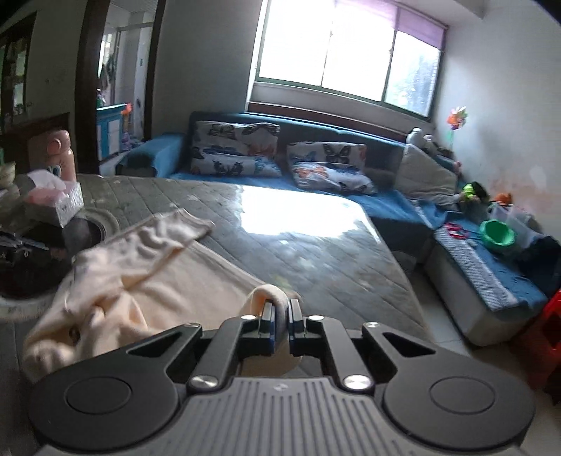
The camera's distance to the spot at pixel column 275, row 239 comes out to 0.42 metres.
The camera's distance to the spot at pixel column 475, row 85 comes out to 1.58 metres.
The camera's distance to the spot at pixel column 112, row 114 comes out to 2.38 metres.
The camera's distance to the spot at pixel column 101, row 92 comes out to 2.43 metres.
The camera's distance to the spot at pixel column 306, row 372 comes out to 0.22 metres.
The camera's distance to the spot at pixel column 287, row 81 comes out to 2.22 metres.
